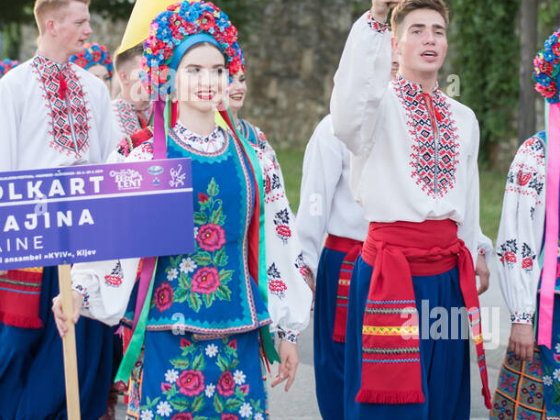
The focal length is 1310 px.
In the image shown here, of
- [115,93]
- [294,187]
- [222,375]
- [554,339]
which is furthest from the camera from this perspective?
[294,187]

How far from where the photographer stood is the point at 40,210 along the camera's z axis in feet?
13.3

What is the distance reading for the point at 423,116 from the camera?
4.90 meters

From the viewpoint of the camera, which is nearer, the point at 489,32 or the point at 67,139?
the point at 67,139

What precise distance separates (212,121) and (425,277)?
974 millimetres

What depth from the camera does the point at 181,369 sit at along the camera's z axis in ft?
14.3

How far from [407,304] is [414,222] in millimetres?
307

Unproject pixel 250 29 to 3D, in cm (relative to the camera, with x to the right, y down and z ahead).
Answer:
(-47, -290, 2096)

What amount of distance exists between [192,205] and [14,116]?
184 centimetres

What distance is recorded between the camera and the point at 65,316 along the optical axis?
423 centimetres

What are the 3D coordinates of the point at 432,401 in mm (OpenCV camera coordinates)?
(540, 679, 4774)

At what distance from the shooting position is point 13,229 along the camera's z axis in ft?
13.3

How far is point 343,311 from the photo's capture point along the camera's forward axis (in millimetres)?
5613

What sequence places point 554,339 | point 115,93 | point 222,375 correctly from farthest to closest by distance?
point 115,93
point 554,339
point 222,375

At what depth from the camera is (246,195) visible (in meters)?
4.46

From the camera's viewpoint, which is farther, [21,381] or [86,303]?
[21,381]

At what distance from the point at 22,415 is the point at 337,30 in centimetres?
1715

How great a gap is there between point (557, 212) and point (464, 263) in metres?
0.48

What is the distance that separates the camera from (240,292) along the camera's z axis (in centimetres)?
443

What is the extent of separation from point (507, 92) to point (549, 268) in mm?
13279

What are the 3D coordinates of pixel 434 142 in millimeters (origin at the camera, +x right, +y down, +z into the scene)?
(571, -250, 4884)

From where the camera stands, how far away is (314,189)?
554cm
